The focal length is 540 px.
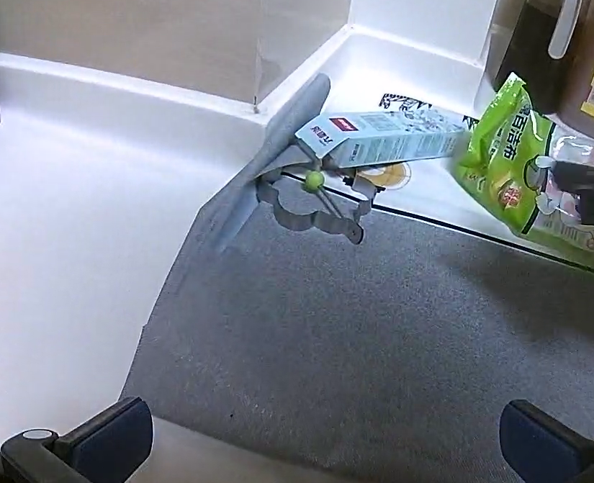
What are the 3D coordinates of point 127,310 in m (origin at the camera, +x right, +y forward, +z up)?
(-0.107, 0.328, -0.042)

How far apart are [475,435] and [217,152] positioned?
0.926 ft

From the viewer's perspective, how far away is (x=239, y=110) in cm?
40.1

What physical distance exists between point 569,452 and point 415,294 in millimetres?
255

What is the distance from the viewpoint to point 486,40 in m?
0.519

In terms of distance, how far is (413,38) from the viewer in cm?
53.8

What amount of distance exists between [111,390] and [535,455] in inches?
9.45

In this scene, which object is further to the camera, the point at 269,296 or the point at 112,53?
the point at 112,53

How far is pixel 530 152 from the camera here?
1.245 ft

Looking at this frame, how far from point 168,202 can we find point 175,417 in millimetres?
183

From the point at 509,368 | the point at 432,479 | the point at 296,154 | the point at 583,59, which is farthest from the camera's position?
the point at 583,59

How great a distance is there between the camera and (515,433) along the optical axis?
0.123 meters

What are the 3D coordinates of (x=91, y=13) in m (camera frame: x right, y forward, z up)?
(-0.169, 0.392, 0.187)

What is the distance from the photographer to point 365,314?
33.3cm

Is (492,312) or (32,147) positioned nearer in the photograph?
(492,312)

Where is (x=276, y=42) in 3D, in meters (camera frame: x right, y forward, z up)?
(-0.017, 0.391, 0.150)

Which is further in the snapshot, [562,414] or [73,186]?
[73,186]

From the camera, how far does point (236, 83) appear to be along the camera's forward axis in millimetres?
395

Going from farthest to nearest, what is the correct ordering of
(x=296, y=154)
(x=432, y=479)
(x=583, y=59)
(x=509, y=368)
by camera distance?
1. (x=583, y=59)
2. (x=296, y=154)
3. (x=509, y=368)
4. (x=432, y=479)

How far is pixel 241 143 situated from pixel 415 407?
23.4 centimetres

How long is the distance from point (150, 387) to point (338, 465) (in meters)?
0.108

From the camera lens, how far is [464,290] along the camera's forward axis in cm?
35.6

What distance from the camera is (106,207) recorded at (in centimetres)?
39.8
